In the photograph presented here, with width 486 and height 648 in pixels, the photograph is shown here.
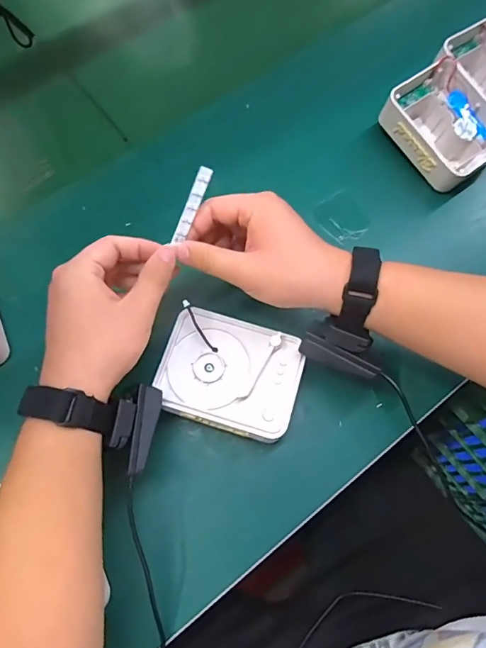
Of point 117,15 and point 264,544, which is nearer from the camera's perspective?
point 264,544

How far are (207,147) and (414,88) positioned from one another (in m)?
0.284

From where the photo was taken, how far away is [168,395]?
38.3 centimetres

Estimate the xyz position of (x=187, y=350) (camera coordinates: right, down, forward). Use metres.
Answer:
(-0.051, 0.024, 0.395)

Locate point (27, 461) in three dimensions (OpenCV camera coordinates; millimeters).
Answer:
(-145, 92, 290)

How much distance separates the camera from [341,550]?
594 mm

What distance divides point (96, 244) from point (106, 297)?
0.047 m

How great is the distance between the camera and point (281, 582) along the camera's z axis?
58.0 cm

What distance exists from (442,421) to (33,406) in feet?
1.607

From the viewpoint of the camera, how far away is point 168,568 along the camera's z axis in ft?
1.217

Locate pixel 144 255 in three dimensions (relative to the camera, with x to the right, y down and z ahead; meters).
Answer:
(-0.084, -0.058, 0.365)

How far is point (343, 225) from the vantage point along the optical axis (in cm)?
49.2

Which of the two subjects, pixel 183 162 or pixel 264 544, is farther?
pixel 183 162

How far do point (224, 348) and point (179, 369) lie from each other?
0.046 meters

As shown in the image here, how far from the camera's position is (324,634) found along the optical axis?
0.476m

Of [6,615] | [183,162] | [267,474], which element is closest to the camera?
[6,615]

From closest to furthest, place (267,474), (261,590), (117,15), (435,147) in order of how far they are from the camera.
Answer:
(267,474)
(435,147)
(261,590)
(117,15)

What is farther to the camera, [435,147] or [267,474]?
[435,147]

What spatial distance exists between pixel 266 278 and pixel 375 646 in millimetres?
361

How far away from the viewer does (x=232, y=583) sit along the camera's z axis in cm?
37.4

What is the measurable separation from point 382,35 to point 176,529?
70.2 centimetres

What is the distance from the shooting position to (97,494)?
0.311 m

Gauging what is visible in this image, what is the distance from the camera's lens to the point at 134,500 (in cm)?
38.3
